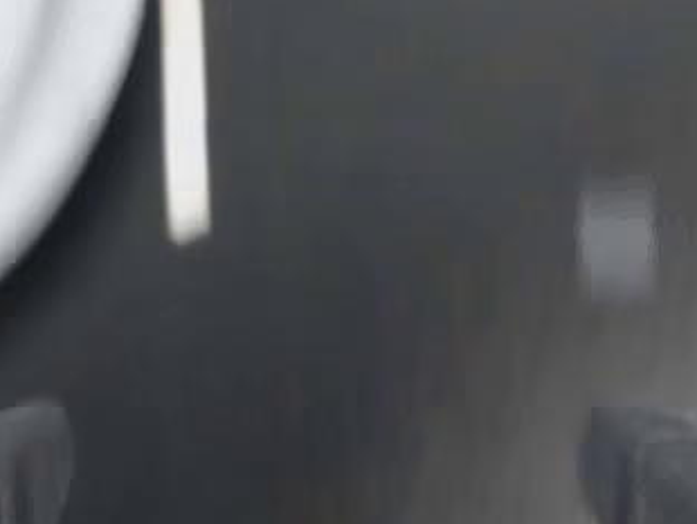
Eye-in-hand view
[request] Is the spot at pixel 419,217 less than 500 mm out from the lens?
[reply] Yes.
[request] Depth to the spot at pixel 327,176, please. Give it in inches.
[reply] Roughly 14 in from the viewpoint.
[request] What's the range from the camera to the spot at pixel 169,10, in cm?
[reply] The spot at pixel 169,10 sits about 38 cm away.
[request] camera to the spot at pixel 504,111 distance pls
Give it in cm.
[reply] Looks like 37 cm.
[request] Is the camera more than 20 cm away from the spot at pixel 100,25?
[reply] Yes.
